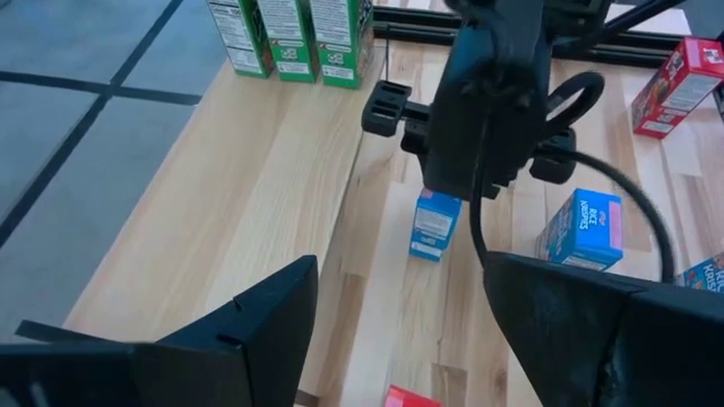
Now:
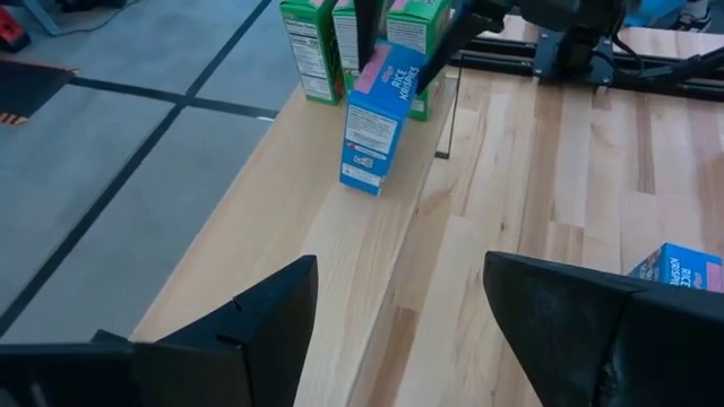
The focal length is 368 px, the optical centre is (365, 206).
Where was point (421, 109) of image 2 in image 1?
[351, 77]
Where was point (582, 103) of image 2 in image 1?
hidden
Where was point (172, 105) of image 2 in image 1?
[96, 96]
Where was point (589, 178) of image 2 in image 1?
hidden
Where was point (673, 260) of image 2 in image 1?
[583, 203]
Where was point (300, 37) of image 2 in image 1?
[221, 7]
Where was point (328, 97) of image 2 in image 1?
[258, 71]
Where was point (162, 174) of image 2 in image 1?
[92, 172]
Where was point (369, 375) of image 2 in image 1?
[322, 341]
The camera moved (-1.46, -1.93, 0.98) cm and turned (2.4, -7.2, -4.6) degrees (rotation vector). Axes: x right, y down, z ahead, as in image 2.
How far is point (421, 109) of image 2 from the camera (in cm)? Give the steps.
In image 1: (351, 77)
Lens distortion: small
With the camera's turn undone = (351, 77) rotated by (-2.4, 7.2, 4.6) degrees = (407, 95)
Parallax in x = 407 - 421 = -14 px
Pixels from centre = 407 - 365 = 42 px
Depth = (focal length * move right - pixels from centre * move ahead) / parallax = (368 * (-1.46) - 42 * 0.98) / (-14) = (-537.28 - 41.16) / (-14) = -578.44 / (-14) = 41.3 cm
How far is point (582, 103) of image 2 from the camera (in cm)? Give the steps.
In image 1: hidden, so can't triangulate
Estimated depth ~ 61.3 cm
